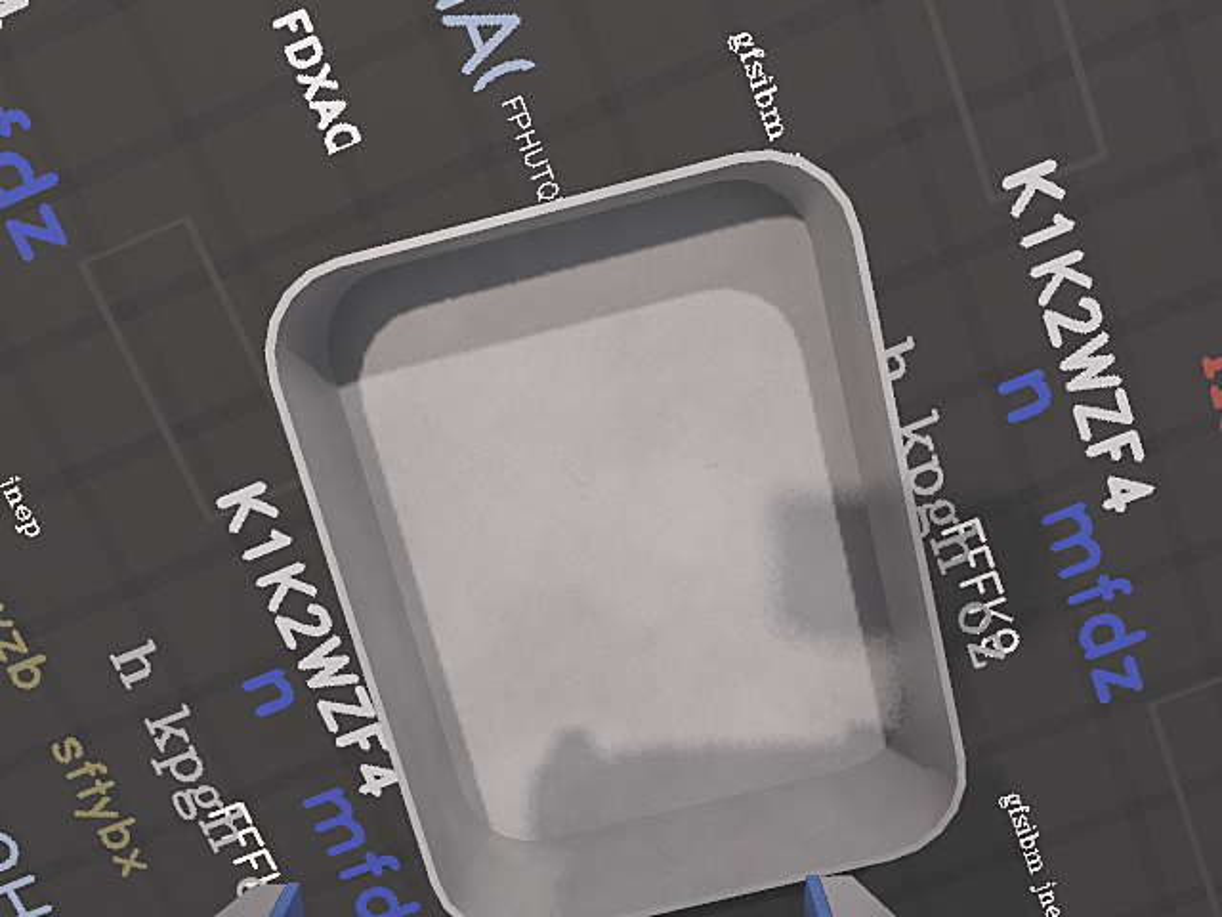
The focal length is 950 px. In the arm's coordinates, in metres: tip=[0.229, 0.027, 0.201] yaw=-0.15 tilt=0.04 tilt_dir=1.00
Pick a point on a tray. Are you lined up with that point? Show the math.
Tray: at (629, 541)
Where the gripper would land: (578, 578)
Error right in the picture ~ 0.016 m
Error up in the picture ~ 0.010 m
Picture right, in the arm's axes = (cos(yaw), sin(yaw)) = (cos(-0.15), sin(-0.15)) = (0.989, -0.149)
Picture up, in the arm's axes = (-sin(yaw), cos(yaw)) = (0.149, 0.989)
Move = error right * picture right + error up * picture up = 0.016 * (0.989, -0.149) + 0.010 * (0.149, 0.989) = (0.017, 0.008) m
Goal = tip + move = (0.229, 0.027) + (0.017, 0.008) = (0.246, 0.035) m
Distance to move = sqrt(0.017**2 + 0.008**2) = 0.019 m
Lined up (within 0.02 m)? 0.019 < 0.02, so yes
